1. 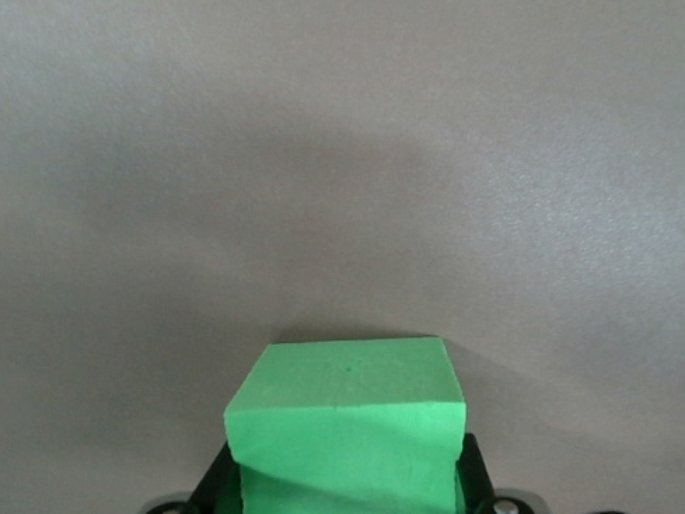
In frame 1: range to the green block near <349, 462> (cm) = 13
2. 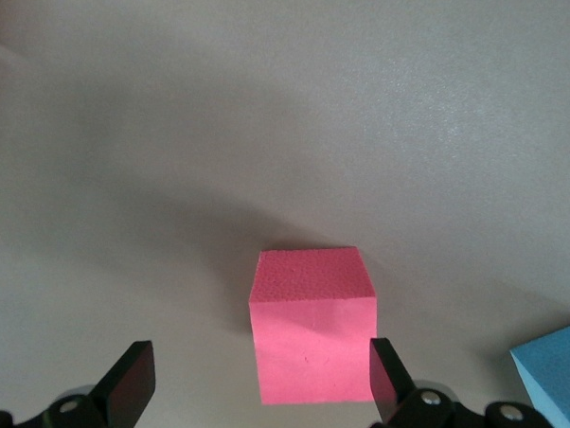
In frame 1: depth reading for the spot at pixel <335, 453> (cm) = 13
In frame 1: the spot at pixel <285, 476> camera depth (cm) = 14
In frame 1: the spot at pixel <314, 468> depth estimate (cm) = 13
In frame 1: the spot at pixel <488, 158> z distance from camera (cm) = 18
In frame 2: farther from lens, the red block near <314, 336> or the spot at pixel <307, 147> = spot at pixel <307, 147>
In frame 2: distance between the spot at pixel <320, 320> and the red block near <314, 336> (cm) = 1
